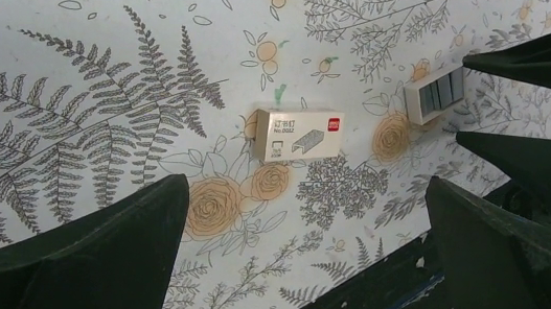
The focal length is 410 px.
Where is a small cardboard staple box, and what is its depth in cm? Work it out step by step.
Pixel: (291, 133)
Endpoints: (299, 109), (299, 158)
Apparent span = 158 - 109 = 49 px
Physical span ≈ 3.0 cm
Depth = focal length × physical span / apparent span = 410 × 3.0 / 49 = 25.1 cm
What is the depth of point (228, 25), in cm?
22.1
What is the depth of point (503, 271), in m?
0.092
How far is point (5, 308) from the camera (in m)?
0.061
